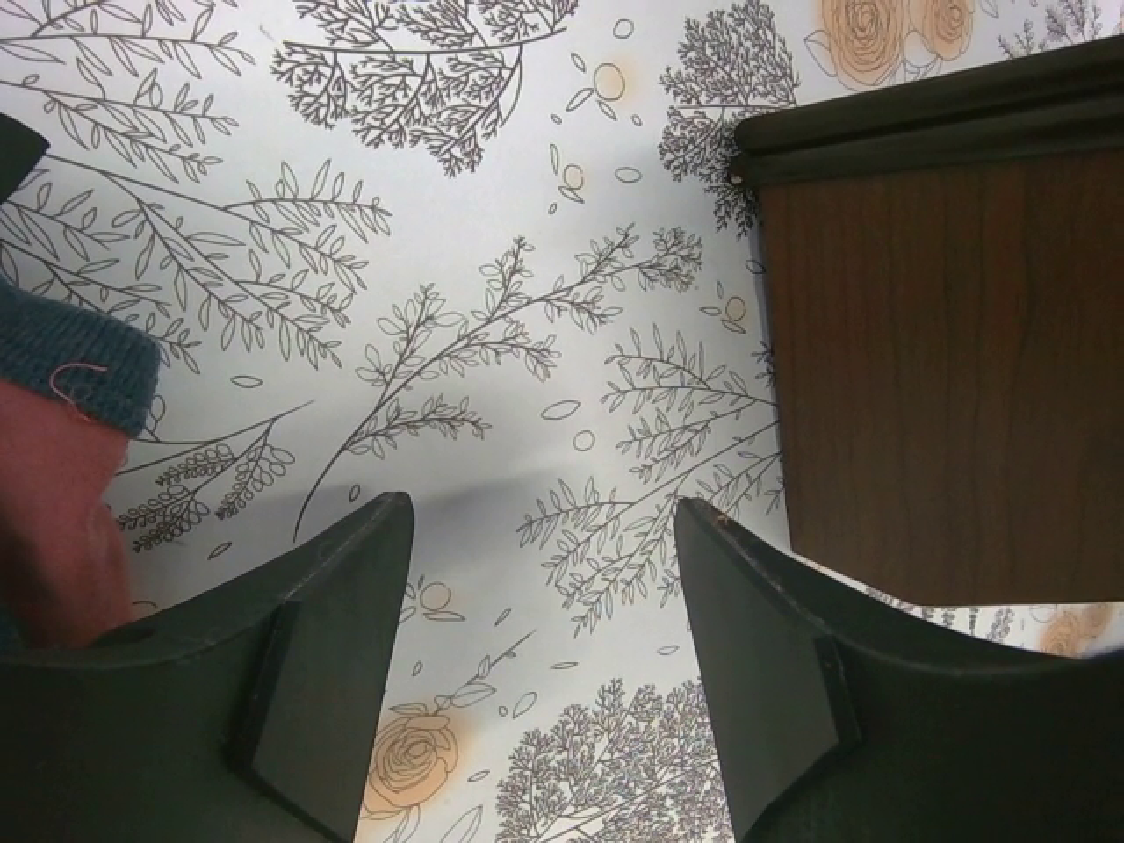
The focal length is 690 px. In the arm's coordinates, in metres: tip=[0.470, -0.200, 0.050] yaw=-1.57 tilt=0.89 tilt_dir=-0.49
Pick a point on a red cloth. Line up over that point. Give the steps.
Red cloth: pixel (64, 571)
Where the gripper would land: (488, 487)
Gap right in the image ≈ -0.086 m
Gap up in the image ≈ -0.001 m
Image right, in the arm's axes = (cos(yaw), sin(yaw)) = (cos(-1.57), sin(-1.57)) = (0.001, -1.000)
Image up, in the arm's axes = (-sin(yaw), cos(yaw)) = (1.000, 0.001)
Move = gap right × image right + gap up × image up = -0.086 × (0.001, -1.000) + (-0.001) × (1.000, 0.001) = (-0.001, 0.086) m
New position = tip + move = (0.470, -0.200) + (-0.001, 0.086) = (0.469, -0.114) m
Distance to move = √((-0.001)² + 0.086²) = 0.086 m
Lined up before the move (within 0.02 m)? 0.086 ≥ 0.02, so no
